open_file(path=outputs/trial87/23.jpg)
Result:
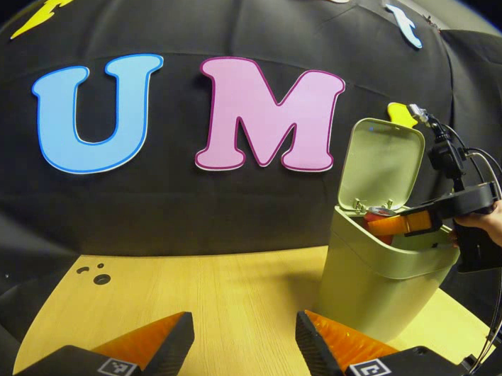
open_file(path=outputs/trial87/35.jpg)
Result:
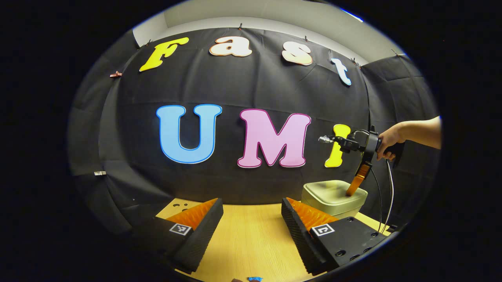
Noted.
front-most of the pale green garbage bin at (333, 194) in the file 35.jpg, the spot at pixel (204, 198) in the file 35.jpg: pale green garbage bin at (333, 194) in the file 35.jpg
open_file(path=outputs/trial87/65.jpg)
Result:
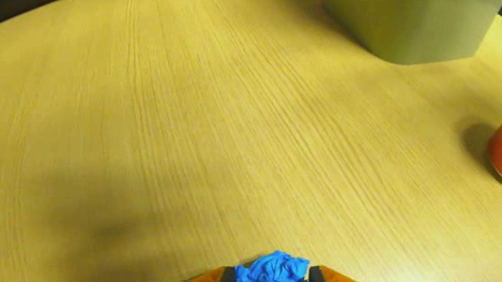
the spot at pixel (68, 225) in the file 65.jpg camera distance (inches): 6.8
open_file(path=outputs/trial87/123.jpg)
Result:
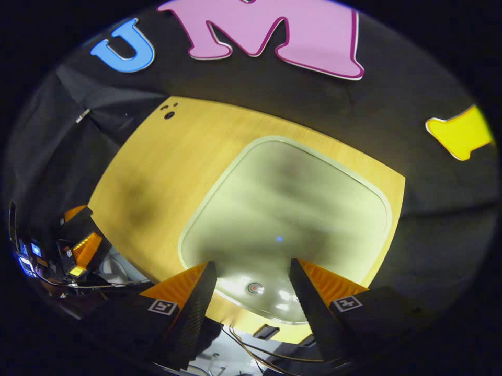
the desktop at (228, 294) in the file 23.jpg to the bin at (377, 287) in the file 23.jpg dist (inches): 14.2
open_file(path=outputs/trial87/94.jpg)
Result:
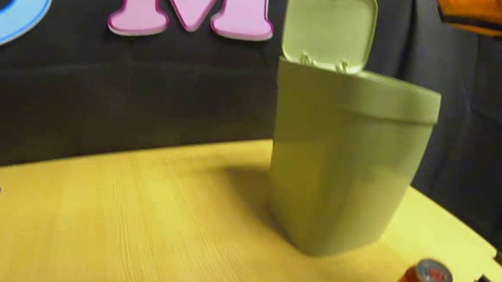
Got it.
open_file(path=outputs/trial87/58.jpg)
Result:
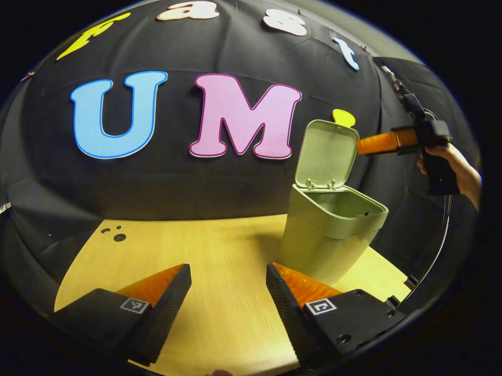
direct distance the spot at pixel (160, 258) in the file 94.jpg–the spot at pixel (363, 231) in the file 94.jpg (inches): 12.1
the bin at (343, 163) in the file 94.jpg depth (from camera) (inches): 13.2
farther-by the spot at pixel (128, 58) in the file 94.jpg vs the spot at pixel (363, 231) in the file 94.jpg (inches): 3.9
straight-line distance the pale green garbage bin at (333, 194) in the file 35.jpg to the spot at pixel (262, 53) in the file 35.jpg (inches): 32.0
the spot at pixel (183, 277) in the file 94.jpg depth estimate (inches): 11.9
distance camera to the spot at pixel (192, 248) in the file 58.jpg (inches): 19.4
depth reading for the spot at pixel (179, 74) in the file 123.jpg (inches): 14.9
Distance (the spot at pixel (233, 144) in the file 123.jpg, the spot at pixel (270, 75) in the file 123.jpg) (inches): 11.3
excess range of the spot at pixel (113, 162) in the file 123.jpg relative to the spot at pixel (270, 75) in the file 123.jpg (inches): 11.4
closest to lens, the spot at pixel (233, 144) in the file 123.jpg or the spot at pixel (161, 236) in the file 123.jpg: spot at pixel (161, 236) in the file 123.jpg
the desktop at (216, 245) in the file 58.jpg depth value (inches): 20.8
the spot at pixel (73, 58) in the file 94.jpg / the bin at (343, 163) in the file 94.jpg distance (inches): 19.6
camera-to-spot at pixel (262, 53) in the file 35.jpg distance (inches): 20.6
